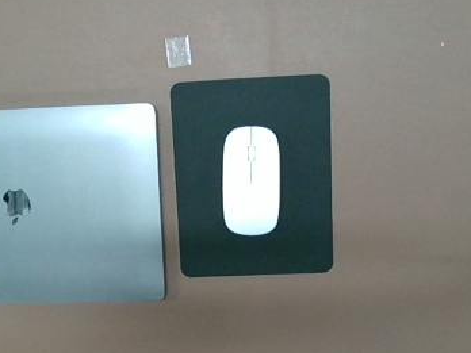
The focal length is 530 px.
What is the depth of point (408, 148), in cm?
53.8
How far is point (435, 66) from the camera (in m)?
0.525
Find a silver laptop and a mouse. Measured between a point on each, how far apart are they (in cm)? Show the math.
Silver laptop: pixel (16, 204), depth ≈ 56.1 cm
Mouse: pixel (251, 146), depth ≈ 54.5 cm
Difference across the image ≈ 25.6 cm
Depth difference = 56.1 − 54.5 = 1.6 cm
Distance = √(difference across the image² + depth difference²) = √(25.6² + 1.6²) = 25.6 cm
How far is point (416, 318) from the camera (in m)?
0.564
